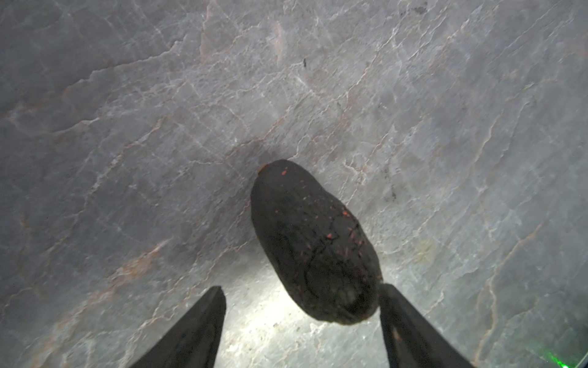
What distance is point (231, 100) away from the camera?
0.138 m

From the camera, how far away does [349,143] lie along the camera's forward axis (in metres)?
0.155

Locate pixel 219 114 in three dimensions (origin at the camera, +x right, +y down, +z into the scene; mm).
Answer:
(-50, -42, 136)

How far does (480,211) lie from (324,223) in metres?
0.172

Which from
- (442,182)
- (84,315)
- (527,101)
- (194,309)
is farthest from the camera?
(527,101)

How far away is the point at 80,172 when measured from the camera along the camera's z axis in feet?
0.392

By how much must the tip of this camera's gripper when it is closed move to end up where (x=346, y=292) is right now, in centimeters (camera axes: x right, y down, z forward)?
(2.1, -0.9, -1.2)

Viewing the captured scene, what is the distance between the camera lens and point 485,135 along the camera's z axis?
0.593 ft

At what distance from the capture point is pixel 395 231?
16.1cm

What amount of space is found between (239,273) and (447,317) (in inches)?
6.80

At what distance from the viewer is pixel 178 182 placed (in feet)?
0.427

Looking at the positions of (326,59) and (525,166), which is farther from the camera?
(525,166)

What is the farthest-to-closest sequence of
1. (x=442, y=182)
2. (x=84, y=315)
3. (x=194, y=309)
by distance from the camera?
(x=442, y=182) → (x=84, y=315) → (x=194, y=309)

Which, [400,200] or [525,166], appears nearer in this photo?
[400,200]

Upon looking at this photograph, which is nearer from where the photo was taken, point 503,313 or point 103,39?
point 103,39

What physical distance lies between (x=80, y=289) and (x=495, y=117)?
1.082 ft

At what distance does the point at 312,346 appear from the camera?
5.75 inches

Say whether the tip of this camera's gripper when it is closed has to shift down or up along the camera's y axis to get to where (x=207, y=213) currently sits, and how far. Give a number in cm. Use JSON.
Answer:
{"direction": "up", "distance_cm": 3.1}

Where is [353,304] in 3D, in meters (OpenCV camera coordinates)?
(0.024, 0.047, 0.083)

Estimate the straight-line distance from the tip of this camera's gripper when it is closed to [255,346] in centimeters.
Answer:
7.3

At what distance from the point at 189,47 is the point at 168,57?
0.014 metres

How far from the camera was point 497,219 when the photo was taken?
0.182m

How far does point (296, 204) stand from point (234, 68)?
0.100 metres

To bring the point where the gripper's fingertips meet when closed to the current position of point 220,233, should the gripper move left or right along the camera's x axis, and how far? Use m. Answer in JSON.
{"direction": "left", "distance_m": 0.049}

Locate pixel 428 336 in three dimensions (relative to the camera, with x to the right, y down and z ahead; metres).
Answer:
(0.040, 0.043, 0.061)

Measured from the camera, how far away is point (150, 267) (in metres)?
0.126

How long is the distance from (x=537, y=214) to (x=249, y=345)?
273 millimetres
